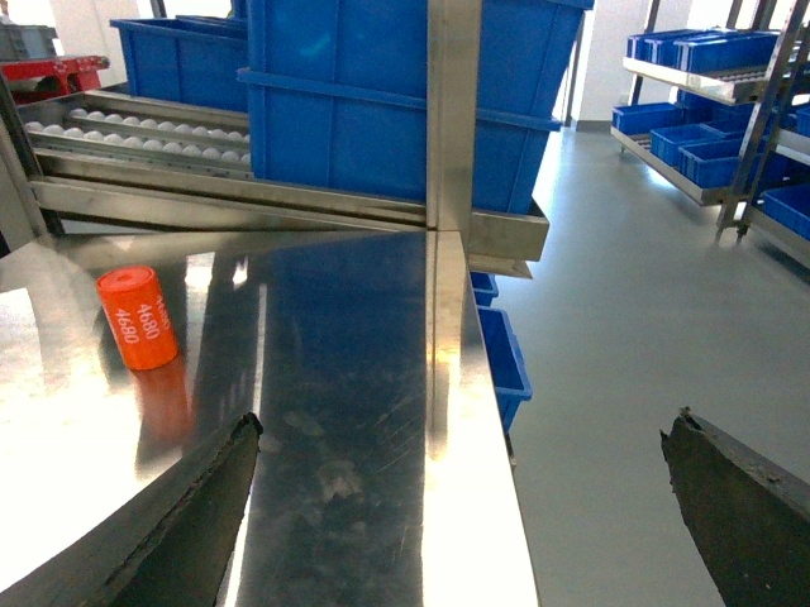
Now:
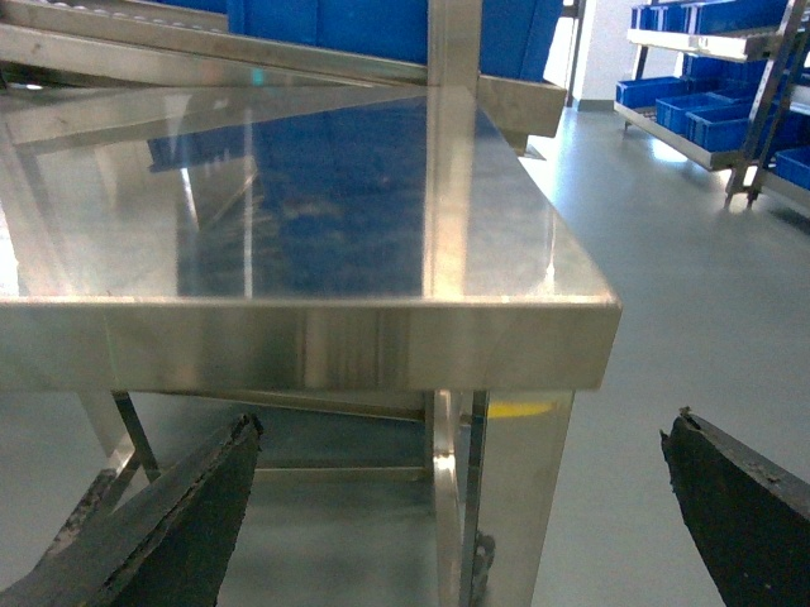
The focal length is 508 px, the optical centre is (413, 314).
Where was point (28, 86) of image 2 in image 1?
[79, 227]
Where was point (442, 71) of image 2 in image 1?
[438, 214]
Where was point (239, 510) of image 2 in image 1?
on the gripper
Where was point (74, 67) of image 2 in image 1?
[120, 215]
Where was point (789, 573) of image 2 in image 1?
on the gripper
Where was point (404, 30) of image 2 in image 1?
[406, 173]
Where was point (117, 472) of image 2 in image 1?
hidden
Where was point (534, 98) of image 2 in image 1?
[520, 230]
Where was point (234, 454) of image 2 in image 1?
on the gripper
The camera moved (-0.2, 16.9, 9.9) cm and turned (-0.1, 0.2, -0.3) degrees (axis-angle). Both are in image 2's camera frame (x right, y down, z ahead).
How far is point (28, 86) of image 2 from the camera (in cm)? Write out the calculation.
Same point in image 1: (79, 227)
Lens distortion: small
Without the rotation = (79, 227) rotated by (0.1, -0.2, 0.3) degrees = (77, 224)
Shift in y = 224 - 86 = 138 px
Pixels from centre = 224 - 314 = -90 px
Depth = (focal length * move down - pixels from centre * move ahead) / shift = (508 * 16.9 - (-90) * 9.9) / 138 = (8585.2 - (-891)) / 138 = 9476.2 / 138 = 68.7 cm
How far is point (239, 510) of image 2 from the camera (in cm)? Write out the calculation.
Same point in image 1: it moves with the camera, so can't triangulate
Depth by eye: about 9.5 cm
